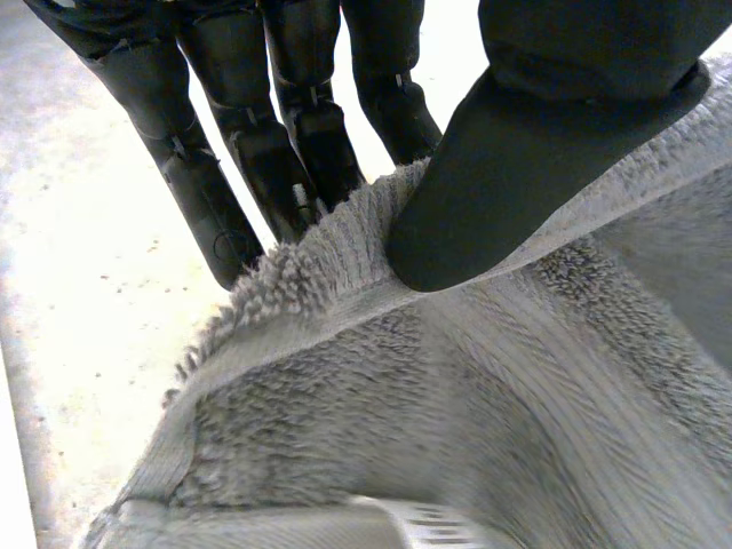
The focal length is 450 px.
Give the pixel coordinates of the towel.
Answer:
(458, 402)

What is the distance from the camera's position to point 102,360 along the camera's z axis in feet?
1.972

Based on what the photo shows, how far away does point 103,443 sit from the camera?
54.7 centimetres

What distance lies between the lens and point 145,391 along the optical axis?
0.579 metres

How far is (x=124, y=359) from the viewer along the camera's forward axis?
1.974 feet

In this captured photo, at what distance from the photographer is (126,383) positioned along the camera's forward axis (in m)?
0.585

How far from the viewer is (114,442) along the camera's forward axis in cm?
54.8
